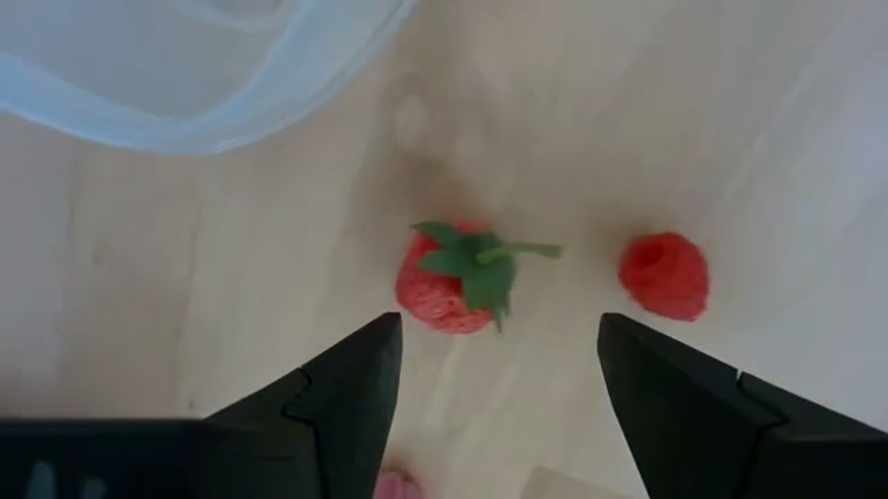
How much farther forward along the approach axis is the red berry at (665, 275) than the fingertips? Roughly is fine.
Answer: 2 cm in the pointing direction.
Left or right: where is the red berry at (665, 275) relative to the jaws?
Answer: That's right.
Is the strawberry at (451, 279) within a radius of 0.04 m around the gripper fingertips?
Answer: Yes
